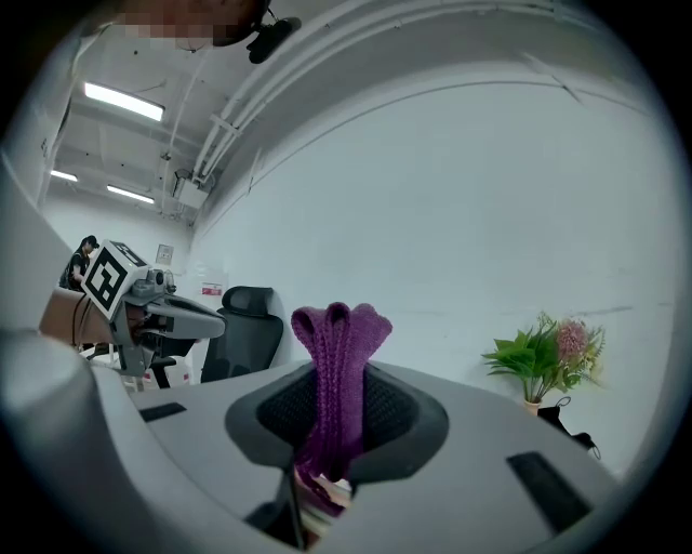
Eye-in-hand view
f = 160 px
- How far into the scene is pixel [195, 269], counting from the camera, in centimeters? No need to be exact. Answer in a sentence.
- Measured from the camera, pixel [195, 269] is 115 centimetres away.
- Need to know how much deeper pixel [217, 212] is than pixel [476, 152]. Give it in centimeters. No need to be exact. Answer in a sentence.
- Along the optical axis, pixel [217, 212] is offset behind pixel [476, 152] by 163 centimetres.
- depth from camera for pixel [434, 136]
Give it in centimeters. No need to be exact. Answer in a sentence.
- The depth at pixel [434, 136] is 49 centimetres.
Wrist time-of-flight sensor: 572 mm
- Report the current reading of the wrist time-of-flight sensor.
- It reads 572 mm.
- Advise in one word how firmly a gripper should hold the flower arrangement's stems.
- Gently
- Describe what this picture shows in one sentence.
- A fisheye view from a gripper shows its dark jaws holding a bunched purple cloth in a white room, with a potted bunch of flowers to the right and a black office chair, another gripper device with a square marker and a person in the background to the left.
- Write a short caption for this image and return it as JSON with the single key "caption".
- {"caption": "A gripper holding a bunched purple cloth in a white room"}
- Find the distance between the folded cloth at [333, 372] and the camera. Give it in centimeters. No need to be exact. Answer in a sentence.
- From the lens, the folded cloth at [333, 372] is about 9 centimetres away.
